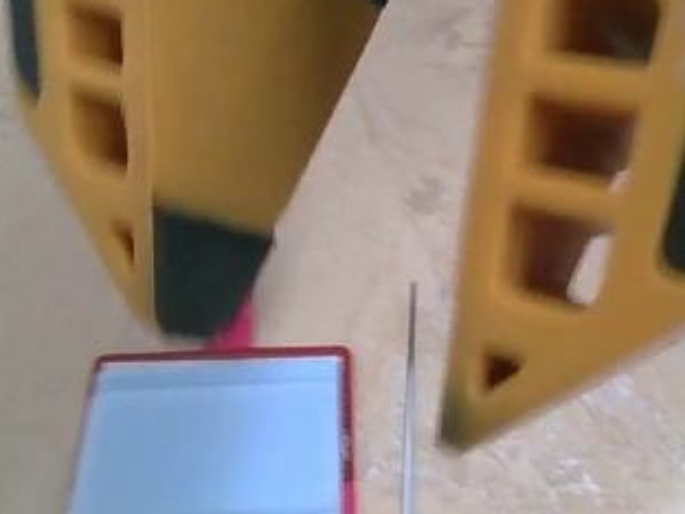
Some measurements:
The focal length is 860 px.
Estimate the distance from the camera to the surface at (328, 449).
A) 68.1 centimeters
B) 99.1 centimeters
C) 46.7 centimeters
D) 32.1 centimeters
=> D)
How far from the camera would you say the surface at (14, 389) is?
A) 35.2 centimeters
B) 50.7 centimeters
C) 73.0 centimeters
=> A)
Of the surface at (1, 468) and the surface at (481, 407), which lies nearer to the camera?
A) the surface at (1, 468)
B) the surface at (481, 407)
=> B)
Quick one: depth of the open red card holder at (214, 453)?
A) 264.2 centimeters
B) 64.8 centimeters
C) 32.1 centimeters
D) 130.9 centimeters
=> C)
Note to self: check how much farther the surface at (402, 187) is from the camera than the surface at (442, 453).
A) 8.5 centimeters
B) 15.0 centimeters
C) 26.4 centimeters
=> A)
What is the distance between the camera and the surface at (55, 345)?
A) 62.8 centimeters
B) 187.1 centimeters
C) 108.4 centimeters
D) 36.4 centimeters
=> D)
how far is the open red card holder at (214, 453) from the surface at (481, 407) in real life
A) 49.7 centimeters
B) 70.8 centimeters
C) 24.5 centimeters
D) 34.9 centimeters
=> C)
